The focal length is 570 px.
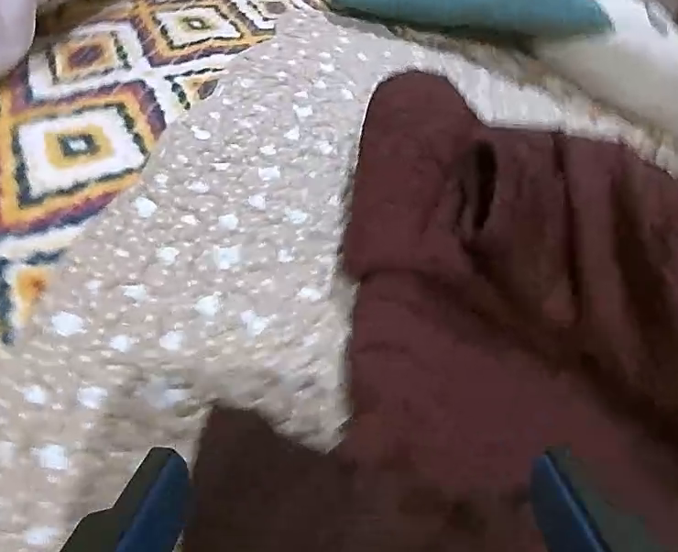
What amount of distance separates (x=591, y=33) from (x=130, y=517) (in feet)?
2.92

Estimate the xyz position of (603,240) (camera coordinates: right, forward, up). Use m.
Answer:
(0.173, 0.342, 0.025)

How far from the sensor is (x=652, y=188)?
0.37m

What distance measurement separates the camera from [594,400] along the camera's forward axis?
307 mm

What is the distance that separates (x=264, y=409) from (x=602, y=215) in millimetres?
258

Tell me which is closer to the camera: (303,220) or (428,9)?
(303,220)

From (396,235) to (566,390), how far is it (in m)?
0.14

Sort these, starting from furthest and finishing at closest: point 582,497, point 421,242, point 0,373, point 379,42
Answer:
point 379,42
point 421,242
point 0,373
point 582,497

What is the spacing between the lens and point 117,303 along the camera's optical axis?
0.862 ft

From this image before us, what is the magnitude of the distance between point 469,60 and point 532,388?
0.56 meters

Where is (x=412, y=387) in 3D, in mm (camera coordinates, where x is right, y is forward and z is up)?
(34, 252, -51)

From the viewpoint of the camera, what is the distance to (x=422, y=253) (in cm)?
30.6

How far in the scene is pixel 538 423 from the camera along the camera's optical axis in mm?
279

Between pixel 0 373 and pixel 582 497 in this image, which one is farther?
pixel 0 373

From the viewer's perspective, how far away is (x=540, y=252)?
1.078ft

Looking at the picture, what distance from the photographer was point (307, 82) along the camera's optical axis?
1.619 ft

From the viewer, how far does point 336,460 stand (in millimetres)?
222
